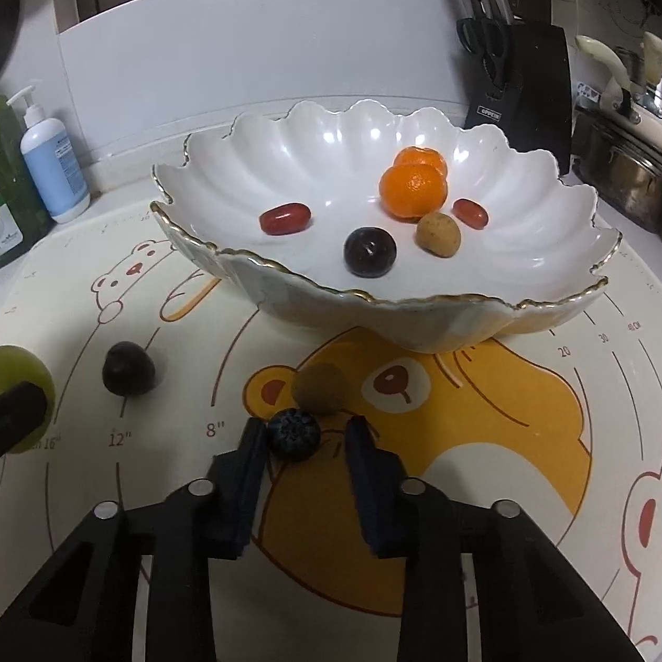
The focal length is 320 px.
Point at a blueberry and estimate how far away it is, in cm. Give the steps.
Location: (294, 432)
Opposite edges: (291, 407), (297, 462)
Apparent size = √((297 − 291)² + (462 − 407)²) = 55 px
True size ≈ 2.1 cm
Depth = focal length × true size / apparent size = 320 × 2.1 / 55 = 12.2 cm
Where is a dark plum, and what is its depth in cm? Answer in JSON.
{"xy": [128, 368], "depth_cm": 13.3}
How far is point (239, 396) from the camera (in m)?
0.144
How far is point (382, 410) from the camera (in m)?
0.136
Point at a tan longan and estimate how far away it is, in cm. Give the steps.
Location: (319, 388)
Opposite edges: (291, 388), (348, 388)
Apparent size = 348 − 291 = 57 px
True size ≈ 2.3 cm
Depth = focal length × true size / apparent size = 320 × 2.3 / 57 = 12.9 cm
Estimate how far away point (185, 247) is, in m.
0.126
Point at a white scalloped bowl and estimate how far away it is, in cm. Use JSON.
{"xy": [300, 133], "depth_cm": 25.0}
